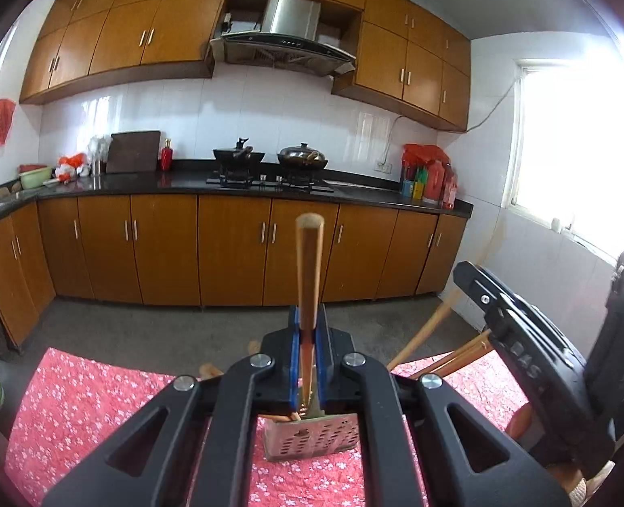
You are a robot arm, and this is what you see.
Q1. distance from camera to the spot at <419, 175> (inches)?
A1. 72.6 inches

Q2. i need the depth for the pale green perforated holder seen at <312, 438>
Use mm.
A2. 212 millimetres

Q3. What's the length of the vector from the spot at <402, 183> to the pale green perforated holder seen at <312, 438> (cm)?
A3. 200.8 centimetres

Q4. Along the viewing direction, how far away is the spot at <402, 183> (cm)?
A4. 190.8 centimetres

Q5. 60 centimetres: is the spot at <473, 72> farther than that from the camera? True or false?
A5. true

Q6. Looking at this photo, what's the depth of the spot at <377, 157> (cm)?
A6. 187.2 centimetres

